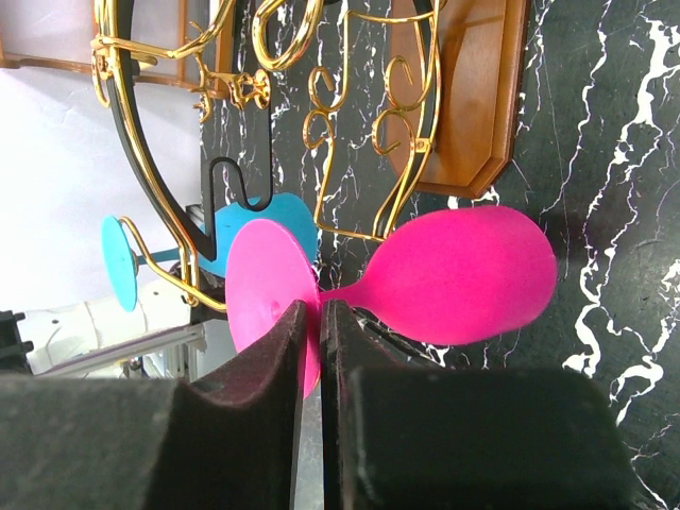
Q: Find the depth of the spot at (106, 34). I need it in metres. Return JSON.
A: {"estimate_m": 0.190}
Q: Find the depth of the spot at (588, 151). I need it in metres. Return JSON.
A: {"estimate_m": 0.308}
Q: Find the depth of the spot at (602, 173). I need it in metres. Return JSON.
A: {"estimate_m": 0.303}
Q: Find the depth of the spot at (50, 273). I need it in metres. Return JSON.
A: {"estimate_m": 0.770}
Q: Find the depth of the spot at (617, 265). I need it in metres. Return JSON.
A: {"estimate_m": 0.307}
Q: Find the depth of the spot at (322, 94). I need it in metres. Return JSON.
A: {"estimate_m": 0.514}
